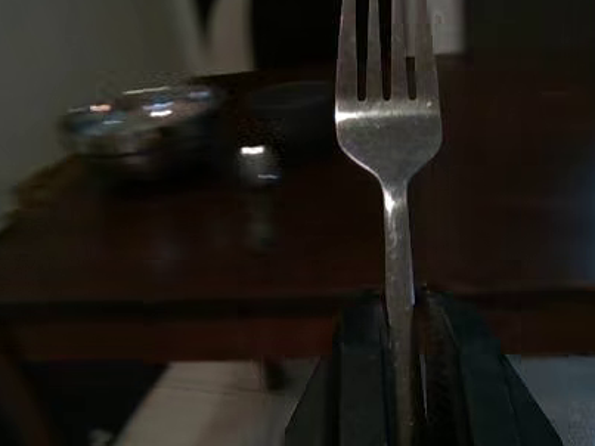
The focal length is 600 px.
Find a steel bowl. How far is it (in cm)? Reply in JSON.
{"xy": [152, 133], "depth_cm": 58.7}
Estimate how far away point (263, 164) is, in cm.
54.6
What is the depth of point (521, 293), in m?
0.367
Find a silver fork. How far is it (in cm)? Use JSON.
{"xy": [389, 133], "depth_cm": 12.5}
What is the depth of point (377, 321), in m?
0.092
